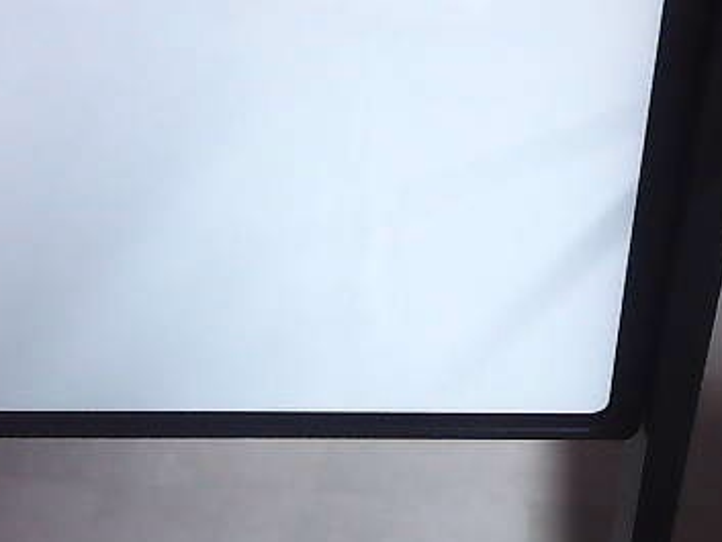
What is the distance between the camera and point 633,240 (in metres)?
0.391

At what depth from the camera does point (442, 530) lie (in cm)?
130.4

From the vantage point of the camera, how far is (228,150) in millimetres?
383

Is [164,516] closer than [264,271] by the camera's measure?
No

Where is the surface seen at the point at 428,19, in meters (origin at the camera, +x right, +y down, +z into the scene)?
(0.025, -0.093, 0.350)

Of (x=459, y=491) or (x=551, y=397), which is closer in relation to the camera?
(x=551, y=397)

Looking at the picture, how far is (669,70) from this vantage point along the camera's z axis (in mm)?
349

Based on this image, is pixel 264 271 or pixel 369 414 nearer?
pixel 264 271

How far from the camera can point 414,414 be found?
45.0 centimetres

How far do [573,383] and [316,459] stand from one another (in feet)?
3.510

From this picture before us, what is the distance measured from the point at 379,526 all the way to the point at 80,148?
3.392 ft

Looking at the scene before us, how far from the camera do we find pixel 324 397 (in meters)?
0.447

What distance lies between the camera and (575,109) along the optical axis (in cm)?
36.4

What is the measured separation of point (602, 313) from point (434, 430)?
0.103 m

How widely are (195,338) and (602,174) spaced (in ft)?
0.643

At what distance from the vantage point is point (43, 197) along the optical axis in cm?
39.9

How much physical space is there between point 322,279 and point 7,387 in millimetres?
163

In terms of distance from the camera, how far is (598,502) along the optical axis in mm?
1332

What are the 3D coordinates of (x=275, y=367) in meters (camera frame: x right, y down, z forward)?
(-0.040, 0.045, 0.439)

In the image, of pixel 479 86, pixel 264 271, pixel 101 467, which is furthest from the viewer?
pixel 101 467

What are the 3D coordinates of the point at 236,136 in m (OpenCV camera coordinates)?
(-0.049, -0.053, 0.379)

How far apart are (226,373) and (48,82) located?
149 millimetres

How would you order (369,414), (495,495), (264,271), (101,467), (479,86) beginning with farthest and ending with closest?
(101,467), (495,495), (369,414), (264,271), (479,86)
